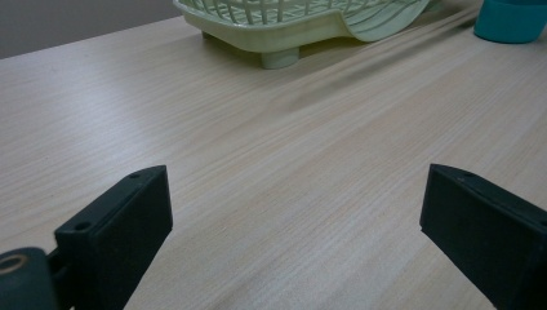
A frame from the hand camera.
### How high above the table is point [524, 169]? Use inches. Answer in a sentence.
Its height is 0.0 inches.

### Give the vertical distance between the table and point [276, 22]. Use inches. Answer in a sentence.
Its height is 1.9 inches.

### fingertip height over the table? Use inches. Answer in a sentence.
The tips are 1.7 inches up.

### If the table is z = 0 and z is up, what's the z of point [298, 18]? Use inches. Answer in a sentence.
It's 1.9 inches up.

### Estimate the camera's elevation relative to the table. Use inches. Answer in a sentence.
The camera is at 4.9 inches.

